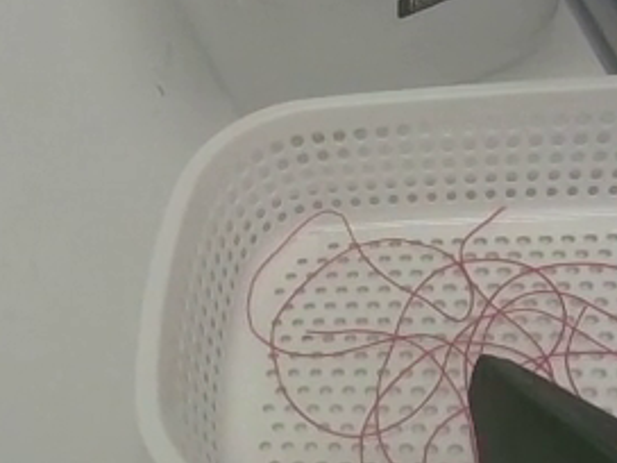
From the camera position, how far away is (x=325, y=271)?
52.0cm

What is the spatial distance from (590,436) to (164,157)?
518 millimetres

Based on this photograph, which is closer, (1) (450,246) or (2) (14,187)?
(1) (450,246)

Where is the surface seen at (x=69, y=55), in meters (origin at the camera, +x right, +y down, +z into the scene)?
(-0.188, -0.138, 0.684)

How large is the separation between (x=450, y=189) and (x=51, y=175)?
0.896ft

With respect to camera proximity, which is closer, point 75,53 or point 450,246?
point 450,246

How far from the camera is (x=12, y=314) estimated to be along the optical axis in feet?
1.75

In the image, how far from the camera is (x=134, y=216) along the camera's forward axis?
1.869ft

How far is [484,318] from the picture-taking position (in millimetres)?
488

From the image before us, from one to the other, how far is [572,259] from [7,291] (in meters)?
0.34

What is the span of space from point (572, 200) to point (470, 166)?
0.06m

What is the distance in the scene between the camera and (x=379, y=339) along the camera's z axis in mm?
488

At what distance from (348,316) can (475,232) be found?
91 millimetres

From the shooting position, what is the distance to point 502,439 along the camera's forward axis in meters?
0.14

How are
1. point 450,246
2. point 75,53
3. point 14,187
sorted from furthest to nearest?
1. point 75,53
2. point 14,187
3. point 450,246

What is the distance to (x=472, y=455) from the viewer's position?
43.9 centimetres

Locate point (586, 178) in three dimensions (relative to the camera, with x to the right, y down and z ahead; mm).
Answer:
(153, -29, 512)

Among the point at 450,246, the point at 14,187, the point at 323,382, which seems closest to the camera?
the point at 323,382

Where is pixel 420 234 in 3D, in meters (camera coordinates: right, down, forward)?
(0.064, 0.002, 0.527)

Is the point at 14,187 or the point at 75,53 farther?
the point at 75,53

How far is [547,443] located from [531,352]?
36.5 centimetres

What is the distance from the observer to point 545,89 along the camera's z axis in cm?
47.7

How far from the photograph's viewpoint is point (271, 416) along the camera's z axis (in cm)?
46.6
